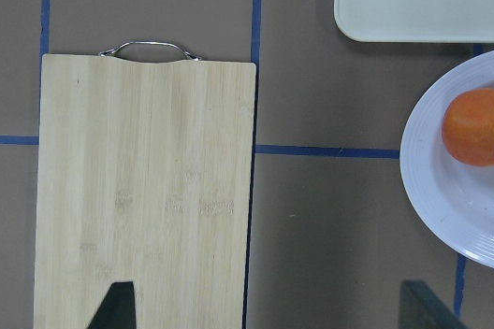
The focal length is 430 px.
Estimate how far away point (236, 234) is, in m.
0.488
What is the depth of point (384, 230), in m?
0.486
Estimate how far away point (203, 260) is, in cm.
49.1
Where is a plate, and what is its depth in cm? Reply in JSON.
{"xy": [467, 204], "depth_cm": 47.0}
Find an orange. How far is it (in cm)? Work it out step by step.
Pixel: (479, 129)
Edges: (479, 89), (479, 165)
Span in pixels = 165 - 89 = 76 px
Physical span ≈ 7.9 cm
Distance = focal length · physical span / span in pixels = 430 · 7.9 / 76 = 44.7 cm
